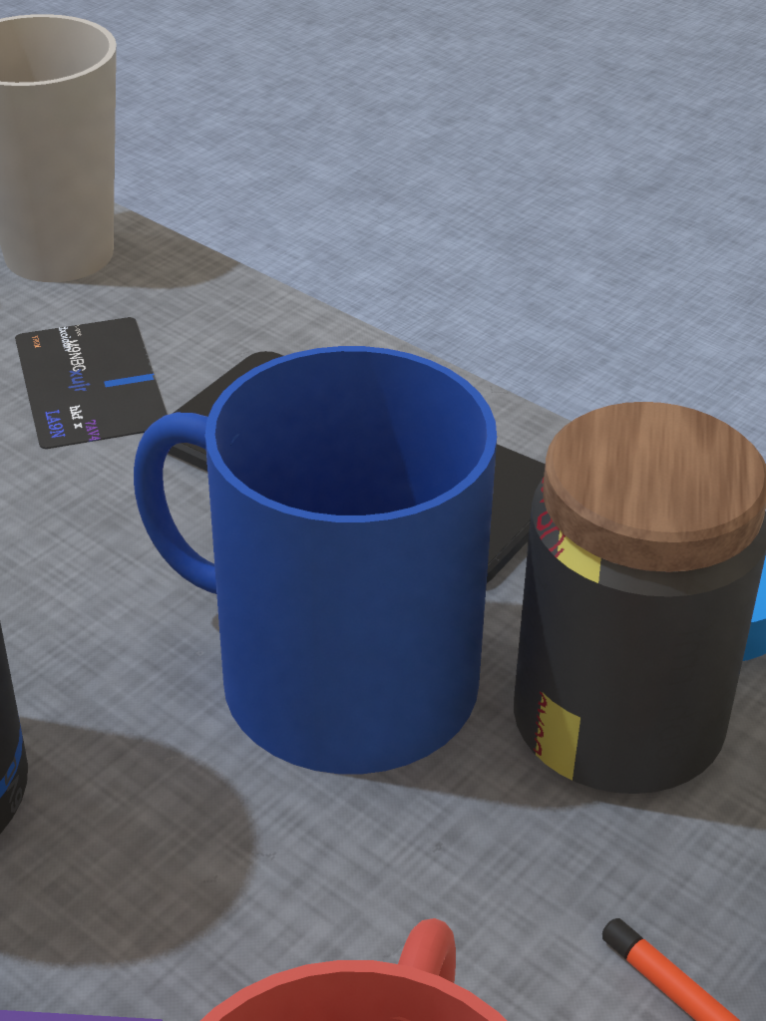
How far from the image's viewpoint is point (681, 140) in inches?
92.77

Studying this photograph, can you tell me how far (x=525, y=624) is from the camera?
0.51m

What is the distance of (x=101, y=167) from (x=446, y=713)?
0.33m

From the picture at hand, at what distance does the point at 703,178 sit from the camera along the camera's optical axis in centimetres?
226.8

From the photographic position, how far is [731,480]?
46.9cm

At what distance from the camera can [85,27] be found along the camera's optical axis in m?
0.73

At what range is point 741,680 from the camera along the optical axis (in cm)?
56.3

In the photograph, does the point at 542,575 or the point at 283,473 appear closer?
the point at 542,575

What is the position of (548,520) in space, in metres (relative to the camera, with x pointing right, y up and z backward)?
(0.049, -0.003, -0.480)

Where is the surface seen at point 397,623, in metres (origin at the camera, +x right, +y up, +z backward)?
(0.004, -0.034, -0.488)

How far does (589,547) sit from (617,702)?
56 mm

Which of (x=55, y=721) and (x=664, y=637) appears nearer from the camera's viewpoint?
(x=664, y=637)

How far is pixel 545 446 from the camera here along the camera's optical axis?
66.3cm

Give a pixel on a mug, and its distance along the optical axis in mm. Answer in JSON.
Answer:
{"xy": [331, 592], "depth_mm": 476}

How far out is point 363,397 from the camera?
21.09 inches

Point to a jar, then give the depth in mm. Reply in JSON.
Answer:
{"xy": [638, 594], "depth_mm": 461}

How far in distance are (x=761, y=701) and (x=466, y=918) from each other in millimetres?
138

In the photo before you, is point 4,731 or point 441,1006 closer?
point 441,1006

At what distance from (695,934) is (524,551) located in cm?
17.6
